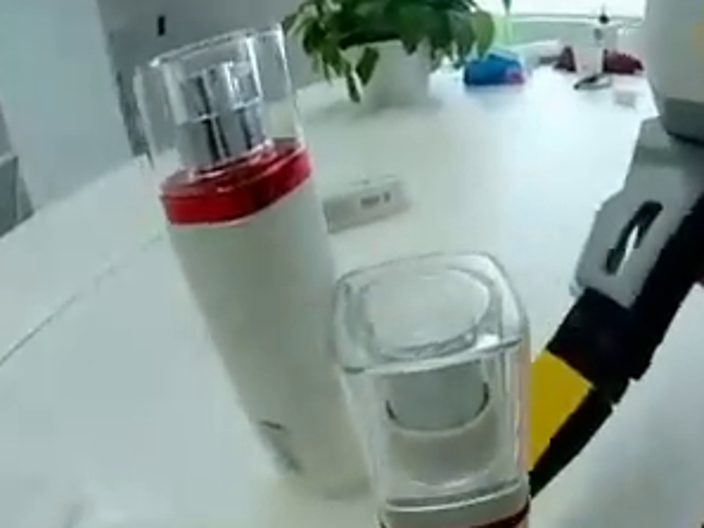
I'd like the distance from the camera to the spot at pixel [397, 197]. Use inches. Number only. 16.7
How much farther from the viewer is the spot at pixel [359, 93] than the spot at pixel [546, 519] in inches? Number only. 29.6
How far back from the lens is the spot at pixel [572, 20] in inches? Number only. 76.3
Camera-to-spot at pixel [290, 166] range in inches? Number only. 5.6
I'm wondering how far the spot at pixel [290, 166] is from the spot at pixel [397, 197]. Use inches. Number only. 11.4
How far does the spot at pixel [584, 55] lie from the point of view of this shot in inches? Number only. 40.0
Estimate the distance between the camera and the spot at pixel [69, 453]. Use inches. Number only. 9.6
Please determine how far apart the spot at pixel [359, 93] and the spot at pixel [584, 55] are. Use inches. Number only. 21.5
